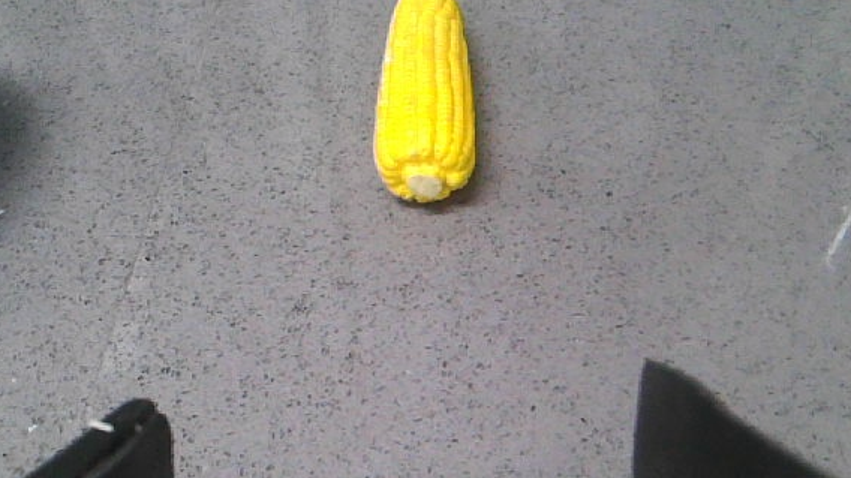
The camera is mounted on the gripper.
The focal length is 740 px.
From the end effector fingertips to the corn it is 10.4 inches.
